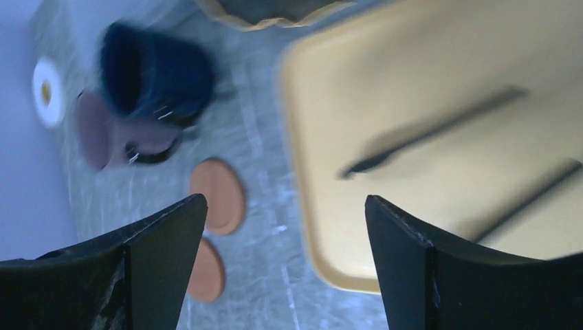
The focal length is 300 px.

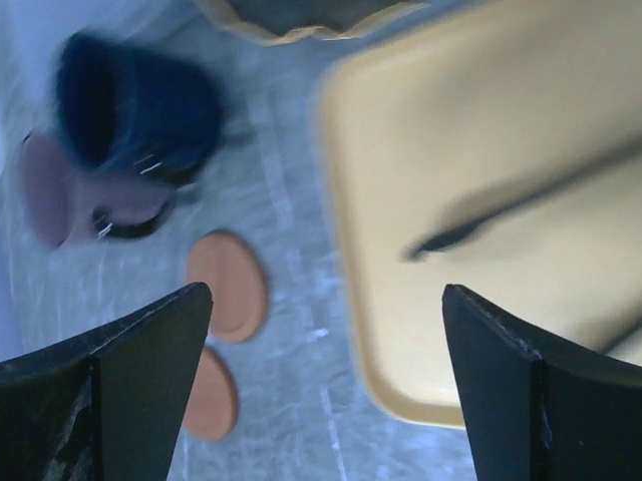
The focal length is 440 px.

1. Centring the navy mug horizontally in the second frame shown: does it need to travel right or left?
Right
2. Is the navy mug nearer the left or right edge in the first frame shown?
Left
